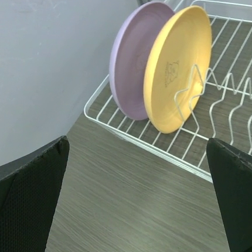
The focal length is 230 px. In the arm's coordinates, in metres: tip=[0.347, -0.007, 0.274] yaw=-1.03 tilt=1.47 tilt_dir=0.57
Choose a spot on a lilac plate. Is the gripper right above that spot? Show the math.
Lilac plate: pixel (130, 61)
Spot straight below the gripper: (182, 215)
Offset right in the picture ≈ -0.047 m
Offset up in the picture ≈ 0.205 m
Picture right, in the arm's axes = (cos(yaw), sin(yaw)) = (cos(-1.03), sin(-1.03)) = (0.515, -0.857)
Picture up, in the arm's axes = (-sin(yaw), cos(yaw)) = (0.857, 0.515)
Move = offset right × picture right + offset up × picture up = -0.047 × (0.515, -0.857) + 0.205 × (0.857, 0.515) = (0.151, 0.146) m
New position = tip + move = (0.347, -0.007) + (0.151, 0.146) = (0.498, 0.139) m
Length of the move = √(0.151² + 0.146²) = 0.210 m
Lined up (within 0.02 m)? 0.210 ≥ 0.02, so no
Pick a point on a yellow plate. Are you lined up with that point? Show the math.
Yellow plate: pixel (177, 68)
Spot straight below the gripper: (182, 215)
Offset right in the picture ≈ 0.023 m, after correcting for the viewing angle (in raw pixels, the point is left of the landing spot)
Offset up in the picture ≈ 0.205 m
Picture right, in the arm's axes = (cos(yaw), sin(yaw)) = (cos(-1.03), sin(-1.03)) = (0.515, -0.857)
Picture up, in the arm's axes = (-sin(yaw), cos(yaw)) = (0.857, 0.515)
Move = offset right × picture right + offset up × picture up = 0.023 × (0.515, -0.857) + 0.205 × (0.857, 0.515) = (0.188, 0.086) m
New position = tip + move = (0.347, -0.007) + (0.188, 0.086) = (0.535, 0.079) m
Length of the move = √(0.188² + 0.086²) = 0.207 m
Lined up (within 0.02 m)? 0.207 ≥ 0.02, so no
